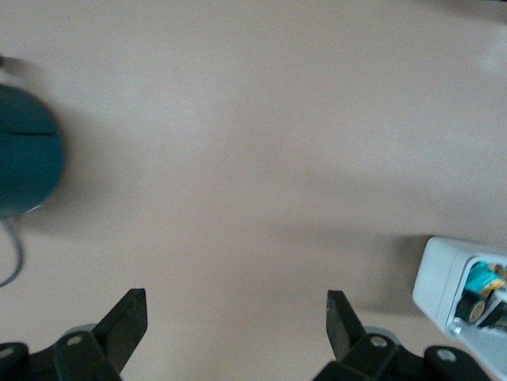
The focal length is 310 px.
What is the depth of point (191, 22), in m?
0.523
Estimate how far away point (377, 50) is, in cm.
53.6
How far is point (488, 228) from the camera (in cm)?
59.3
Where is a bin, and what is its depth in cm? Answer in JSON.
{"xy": [444, 269], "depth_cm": 52.4}
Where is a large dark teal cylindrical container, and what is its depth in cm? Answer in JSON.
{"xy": [24, 159], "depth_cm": 45.1}
